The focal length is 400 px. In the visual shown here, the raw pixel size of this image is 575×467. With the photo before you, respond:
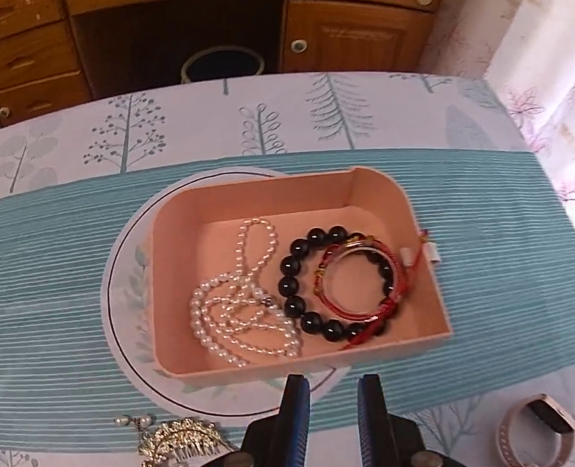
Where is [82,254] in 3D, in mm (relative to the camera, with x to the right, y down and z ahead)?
(-168, 13, 291)

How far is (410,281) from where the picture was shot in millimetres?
265

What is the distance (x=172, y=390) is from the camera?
24.1 centimetres

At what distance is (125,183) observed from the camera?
0.33 metres

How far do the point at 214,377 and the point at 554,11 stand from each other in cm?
64.6

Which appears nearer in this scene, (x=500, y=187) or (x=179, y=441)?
(x=179, y=441)

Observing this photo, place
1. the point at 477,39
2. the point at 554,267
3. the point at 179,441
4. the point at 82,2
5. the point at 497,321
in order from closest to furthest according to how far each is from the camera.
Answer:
1. the point at 179,441
2. the point at 497,321
3. the point at 554,267
4. the point at 477,39
5. the point at 82,2

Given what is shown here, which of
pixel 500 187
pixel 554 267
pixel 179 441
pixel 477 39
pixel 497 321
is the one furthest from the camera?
pixel 477 39

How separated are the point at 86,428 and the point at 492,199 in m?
0.39

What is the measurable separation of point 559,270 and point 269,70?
99.2 centimetres

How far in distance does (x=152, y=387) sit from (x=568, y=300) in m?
0.35

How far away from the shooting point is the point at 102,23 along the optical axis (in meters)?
0.74

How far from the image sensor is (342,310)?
0.27m

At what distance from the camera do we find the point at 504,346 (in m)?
0.26

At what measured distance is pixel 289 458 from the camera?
76mm

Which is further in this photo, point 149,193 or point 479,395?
point 149,193

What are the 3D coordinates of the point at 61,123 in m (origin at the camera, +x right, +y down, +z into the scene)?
(-0.248, -0.125, 0.369)

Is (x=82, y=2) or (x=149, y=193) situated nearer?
(x=149, y=193)

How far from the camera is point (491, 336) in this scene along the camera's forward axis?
0.27 m

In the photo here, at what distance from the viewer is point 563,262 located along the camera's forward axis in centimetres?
30.4

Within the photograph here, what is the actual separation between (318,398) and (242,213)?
147 millimetres

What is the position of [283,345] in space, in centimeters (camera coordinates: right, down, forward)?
(-0.3, 7.4, 25.7)

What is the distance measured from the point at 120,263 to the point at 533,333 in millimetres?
336
